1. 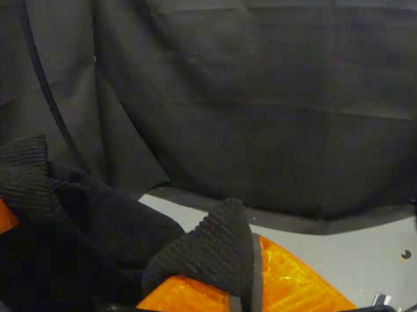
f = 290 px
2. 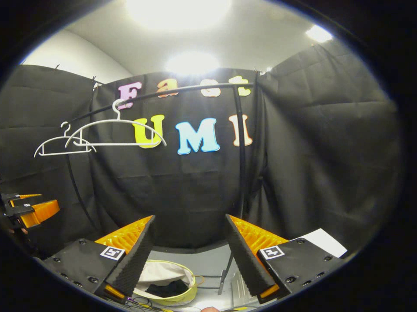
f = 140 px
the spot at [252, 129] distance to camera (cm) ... 106.1
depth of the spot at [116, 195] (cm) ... 92.7
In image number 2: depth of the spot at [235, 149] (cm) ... 105.0
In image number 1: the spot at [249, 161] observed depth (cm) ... 92.5
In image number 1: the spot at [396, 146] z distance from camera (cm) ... 73.4
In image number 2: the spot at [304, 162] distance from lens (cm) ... 69.0
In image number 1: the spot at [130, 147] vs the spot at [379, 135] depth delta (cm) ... 32.4
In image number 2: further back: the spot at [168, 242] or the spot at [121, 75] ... spot at [121, 75]
